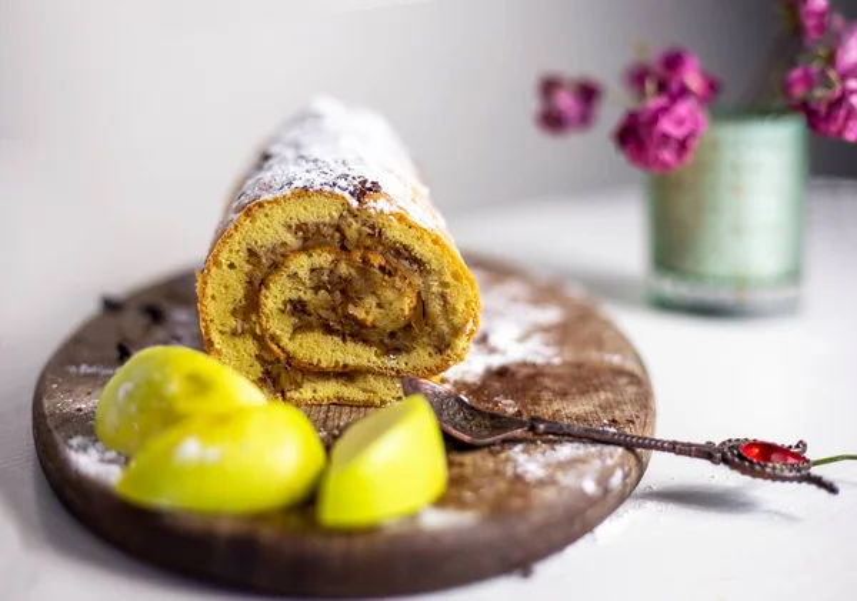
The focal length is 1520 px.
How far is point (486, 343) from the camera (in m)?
0.620
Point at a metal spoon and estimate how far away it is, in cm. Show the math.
Pixel: (719, 454)
Edge pixels: (406, 394), (834, 484)
Apparent size = sqrt((834 - 406)^2 + (484 - 394)^2) = 437 px
True size: about 14.5 cm
Depth = focal length * true size / apparent size = 1520 * 14.5 / 437 = 50.4 cm
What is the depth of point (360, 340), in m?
0.558
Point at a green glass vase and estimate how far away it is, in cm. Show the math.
Pixel: (732, 219)
Edge pixels: (697, 310), (772, 114)
Apparent size = sqrt((772 - 697)^2 + (310 - 114)^2) = 210 px
True size: about 9.2 cm
Depth = focal length * true size / apparent size = 1520 * 9.2 / 210 = 66.6 cm
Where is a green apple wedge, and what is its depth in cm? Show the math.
Pixel: (229, 463)
Edge pixels: (117, 483), (323, 447)
Apparent size = sqrt((323 - 117)^2 + (483 - 447)^2) = 209 px
True size: about 6.3 cm
Depth = focal length * true size / apparent size = 1520 * 6.3 / 209 = 45.8 cm
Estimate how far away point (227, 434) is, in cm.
46.0
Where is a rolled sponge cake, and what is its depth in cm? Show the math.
Pixel: (334, 267)
Edge pixels: (314, 102), (352, 401)
Apparent size = sqrt((352 - 314)^2 + (401 - 102)^2) = 301 px
True size: about 11.0 cm
Depth = focal length * true size / apparent size = 1520 * 11.0 / 301 = 55.5 cm
